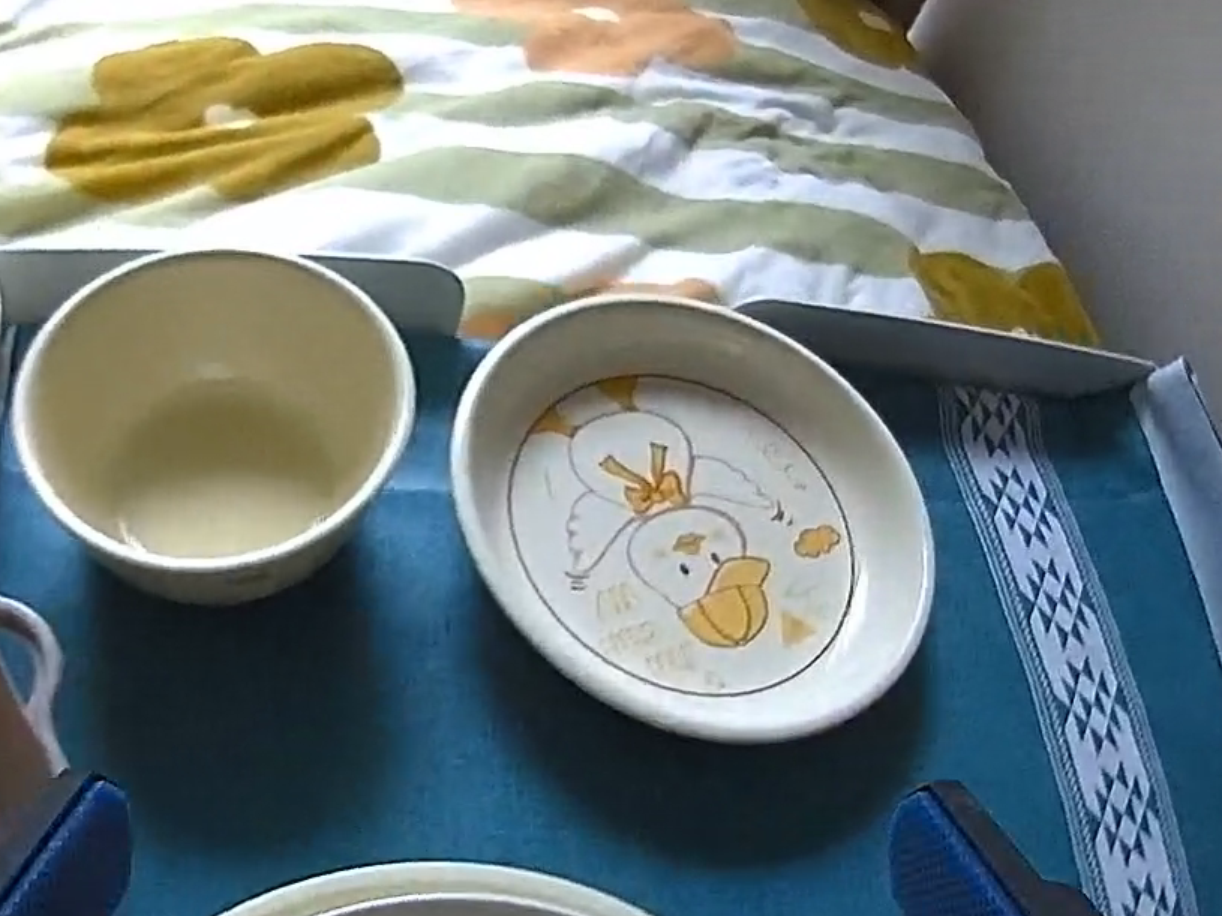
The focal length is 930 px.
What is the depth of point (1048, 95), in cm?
93.0
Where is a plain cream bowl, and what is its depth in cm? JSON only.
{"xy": [210, 413], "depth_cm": 28.8}
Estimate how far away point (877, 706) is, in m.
0.31
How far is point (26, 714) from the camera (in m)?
0.19
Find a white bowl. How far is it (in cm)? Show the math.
Position in the image: (684, 507)
Endpoints: (511, 336), (875, 699)
Apparent size = sqrt((875 - 511)**2 + (699 - 336)**2) = 514 px
True size ~ 17.2 cm
Distance from the camera = focal length * true size / apparent size = 930 * 17.2 / 514 = 31.1 cm
